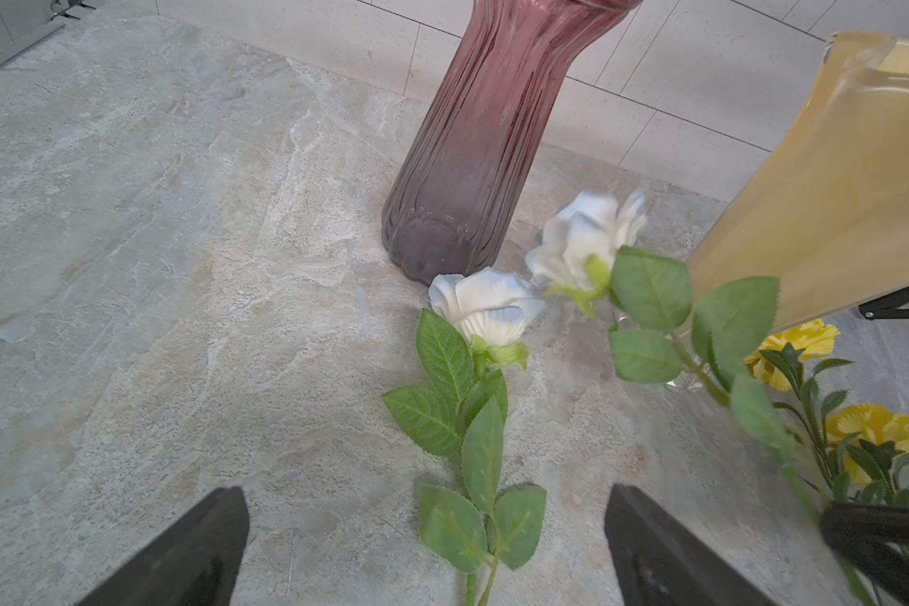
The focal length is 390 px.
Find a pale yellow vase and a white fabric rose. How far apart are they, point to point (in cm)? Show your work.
Pale yellow vase: at (867, 209), depth ≈ 19.6 cm
White fabric rose: at (488, 303), depth ≈ 26.1 cm
Offset in the image plane ≈ 18.8 cm
Depth offset = 26.1 - 19.6 = 6.5 cm
Straight-line distance = √(offset in the image plane² + depth offset²) = √(18.8² + 6.5²) = 19.9 cm
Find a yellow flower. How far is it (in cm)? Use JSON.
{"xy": [812, 337], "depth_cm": 34.5}
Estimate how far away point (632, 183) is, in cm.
51.3
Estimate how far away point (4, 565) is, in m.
0.165
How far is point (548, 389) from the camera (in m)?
0.294
